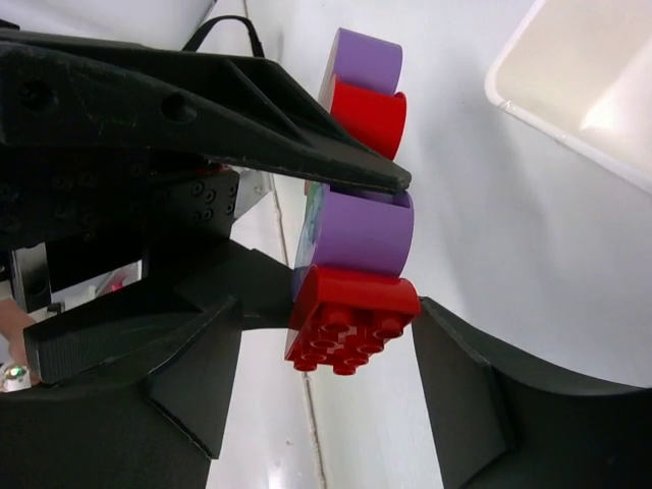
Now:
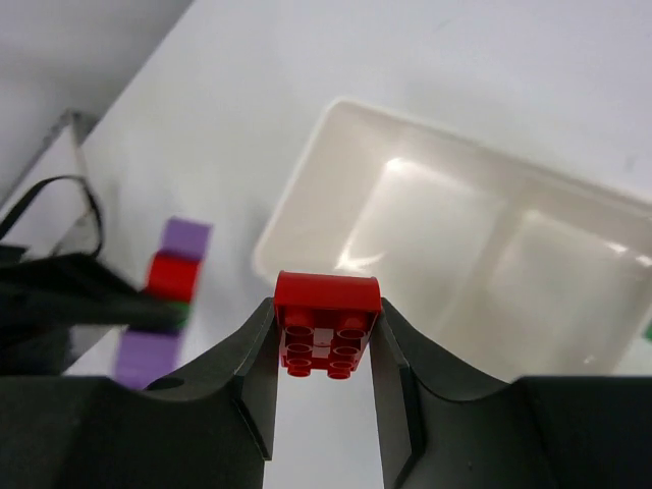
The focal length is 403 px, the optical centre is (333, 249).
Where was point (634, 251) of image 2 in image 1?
out of view
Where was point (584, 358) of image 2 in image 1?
out of view
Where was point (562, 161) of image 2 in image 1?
out of view
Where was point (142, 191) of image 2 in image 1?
[309, 35]
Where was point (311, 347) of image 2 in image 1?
moved
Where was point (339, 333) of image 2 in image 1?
moved
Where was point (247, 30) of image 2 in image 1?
out of view
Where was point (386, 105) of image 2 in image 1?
out of view
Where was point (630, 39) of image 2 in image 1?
out of view
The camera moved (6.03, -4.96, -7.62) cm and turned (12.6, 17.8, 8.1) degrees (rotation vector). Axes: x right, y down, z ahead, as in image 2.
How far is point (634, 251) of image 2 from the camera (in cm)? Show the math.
Same point in image 1: out of view, so can't triangulate
Estimated depth ≈ 25.2 cm
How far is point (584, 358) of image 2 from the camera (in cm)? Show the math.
Same point in image 1: out of view, so can't triangulate
Estimated depth ≈ 25.8 cm
